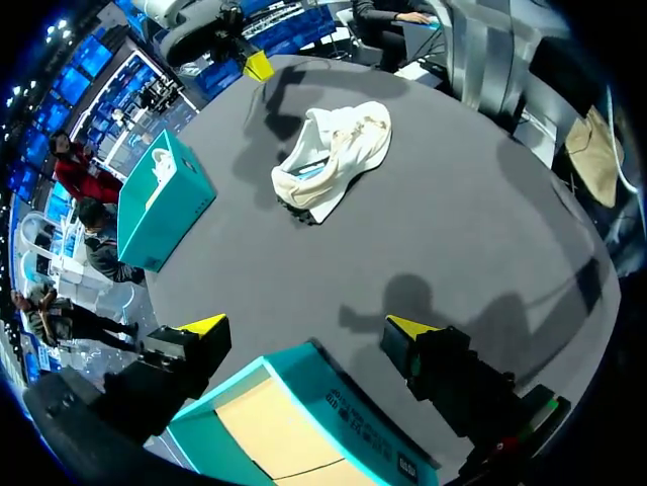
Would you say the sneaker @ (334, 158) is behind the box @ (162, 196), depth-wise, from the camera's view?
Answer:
no
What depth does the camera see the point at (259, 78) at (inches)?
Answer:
About 8.4 in from the camera.
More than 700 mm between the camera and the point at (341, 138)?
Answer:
no
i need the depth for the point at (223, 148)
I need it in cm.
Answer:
It's about 55.6 cm away.
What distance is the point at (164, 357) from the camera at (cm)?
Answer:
I'd estimate 5.2 cm.
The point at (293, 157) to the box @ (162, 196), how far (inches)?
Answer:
My estimate is 12.3 in.
